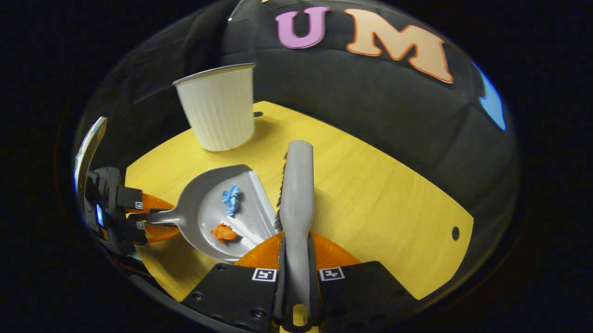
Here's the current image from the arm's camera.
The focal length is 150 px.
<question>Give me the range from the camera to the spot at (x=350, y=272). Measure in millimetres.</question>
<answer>61</answer>
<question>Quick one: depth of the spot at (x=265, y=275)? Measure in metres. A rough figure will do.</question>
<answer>0.06</answer>
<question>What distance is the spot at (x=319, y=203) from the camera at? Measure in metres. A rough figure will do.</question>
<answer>0.24</answer>
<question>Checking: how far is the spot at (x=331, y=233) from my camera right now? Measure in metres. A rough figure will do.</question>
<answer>0.20</answer>
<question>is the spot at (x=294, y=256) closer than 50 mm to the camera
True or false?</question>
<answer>False</answer>
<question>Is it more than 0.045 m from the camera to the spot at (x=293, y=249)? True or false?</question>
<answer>True</answer>
